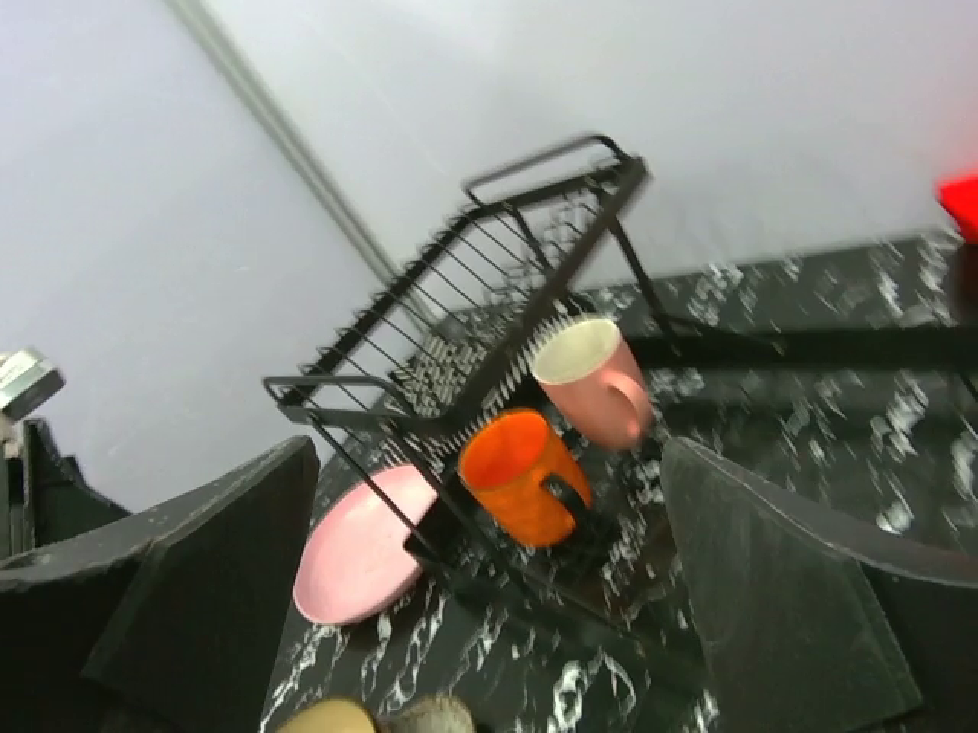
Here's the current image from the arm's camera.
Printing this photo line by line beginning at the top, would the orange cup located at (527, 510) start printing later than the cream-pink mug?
yes
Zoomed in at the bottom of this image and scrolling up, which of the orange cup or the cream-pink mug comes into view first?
the orange cup
